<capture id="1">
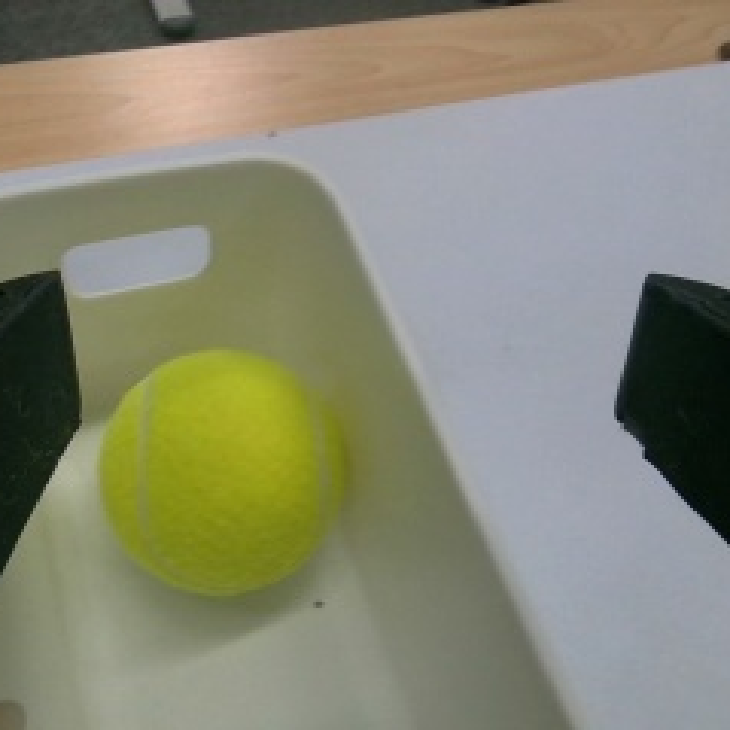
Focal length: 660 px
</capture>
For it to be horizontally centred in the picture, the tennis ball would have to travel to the right.
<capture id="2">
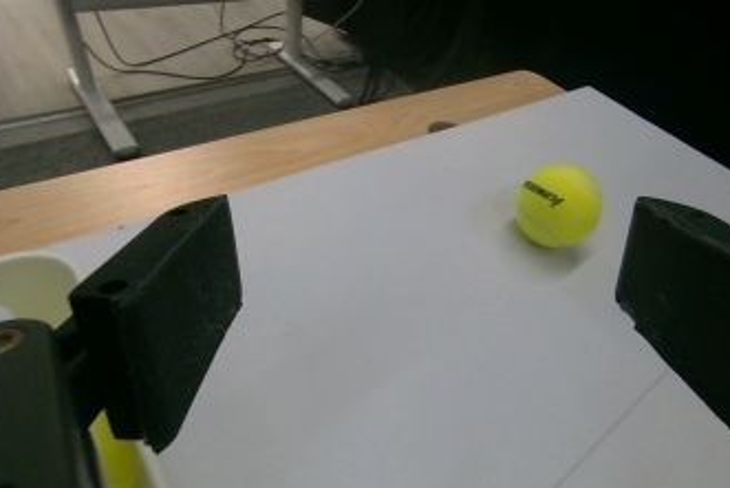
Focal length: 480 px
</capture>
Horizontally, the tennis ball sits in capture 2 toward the right.
